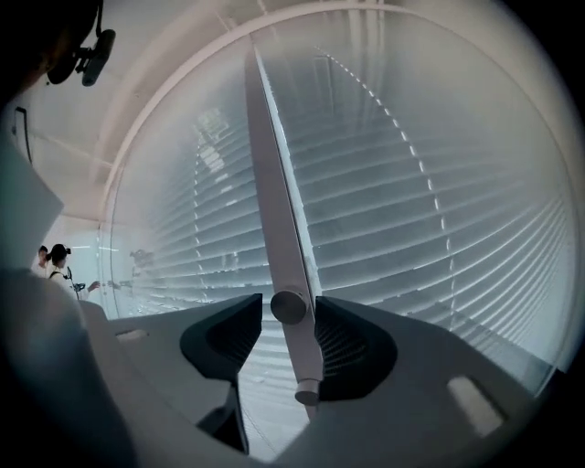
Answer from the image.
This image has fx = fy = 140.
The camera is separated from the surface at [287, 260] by 122 millimeters.
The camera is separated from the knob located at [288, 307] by 98 millimeters.
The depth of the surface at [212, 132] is 230 millimeters.
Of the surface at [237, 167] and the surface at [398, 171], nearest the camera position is the surface at [398, 171].
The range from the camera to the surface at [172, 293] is 231 millimeters.
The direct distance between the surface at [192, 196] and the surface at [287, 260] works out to 229 millimeters.
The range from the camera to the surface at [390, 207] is 124 millimeters.
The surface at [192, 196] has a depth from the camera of 226 millimeters.
